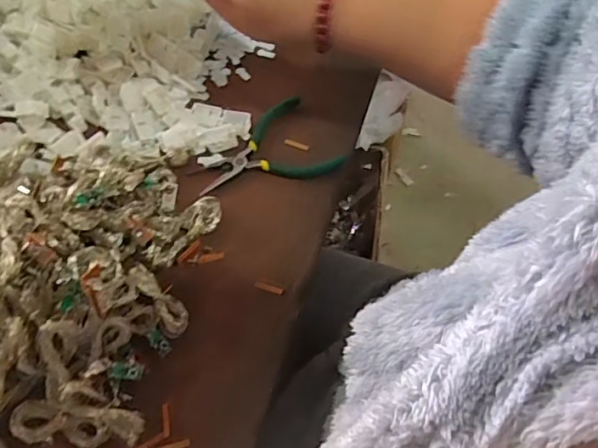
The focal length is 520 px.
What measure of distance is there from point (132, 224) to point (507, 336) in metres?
0.273

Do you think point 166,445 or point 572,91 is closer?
point 572,91

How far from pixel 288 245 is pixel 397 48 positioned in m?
0.170

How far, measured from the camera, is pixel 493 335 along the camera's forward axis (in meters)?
0.190

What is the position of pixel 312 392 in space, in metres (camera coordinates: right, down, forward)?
(0.011, 0.137, 0.423)

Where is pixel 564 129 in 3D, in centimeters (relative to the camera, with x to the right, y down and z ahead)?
(16.1, -5.8, 31.6)

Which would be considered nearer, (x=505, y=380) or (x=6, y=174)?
(x=505, y=380)

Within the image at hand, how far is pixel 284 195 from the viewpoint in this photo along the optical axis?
0.434 m

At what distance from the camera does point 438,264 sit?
1249mm

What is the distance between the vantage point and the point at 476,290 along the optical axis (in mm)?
232

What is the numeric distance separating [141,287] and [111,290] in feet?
0.066

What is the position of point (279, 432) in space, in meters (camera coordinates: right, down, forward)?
(-0.015, 0.166, 0.414)

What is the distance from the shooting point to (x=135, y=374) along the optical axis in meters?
0.344

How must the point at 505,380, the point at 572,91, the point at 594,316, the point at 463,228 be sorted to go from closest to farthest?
the point at 594,316
the point at 505,380
the point at 572,91
the point at 463,228

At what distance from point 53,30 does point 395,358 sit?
1.399ft

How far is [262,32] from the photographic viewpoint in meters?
0.383

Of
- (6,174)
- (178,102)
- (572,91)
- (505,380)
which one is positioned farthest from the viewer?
(178,102)

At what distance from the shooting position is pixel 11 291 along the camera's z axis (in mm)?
338

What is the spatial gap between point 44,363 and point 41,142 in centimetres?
20.7

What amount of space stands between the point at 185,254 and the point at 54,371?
0.119 metres

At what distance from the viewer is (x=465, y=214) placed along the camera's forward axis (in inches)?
51.29

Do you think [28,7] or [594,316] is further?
[28,7]

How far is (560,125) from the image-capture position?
319 mm
